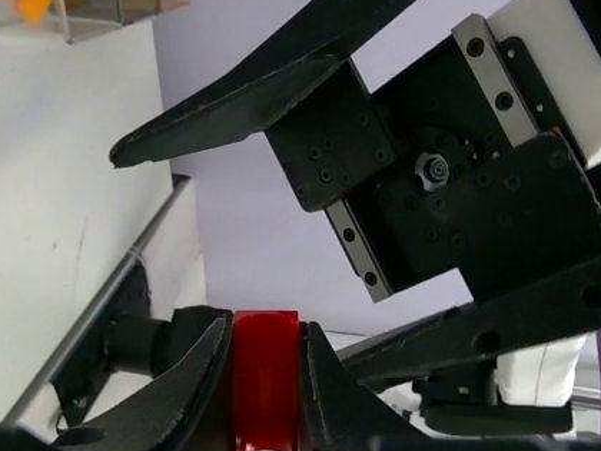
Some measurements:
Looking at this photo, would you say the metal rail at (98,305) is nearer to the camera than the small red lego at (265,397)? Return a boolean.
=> false
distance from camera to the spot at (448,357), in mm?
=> 170 mm
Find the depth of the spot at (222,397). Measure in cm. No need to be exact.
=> 9 cm
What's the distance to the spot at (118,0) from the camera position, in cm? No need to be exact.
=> 44 cm
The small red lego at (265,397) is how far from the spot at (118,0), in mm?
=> 427 mm
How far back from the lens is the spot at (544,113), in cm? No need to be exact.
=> 19 cm
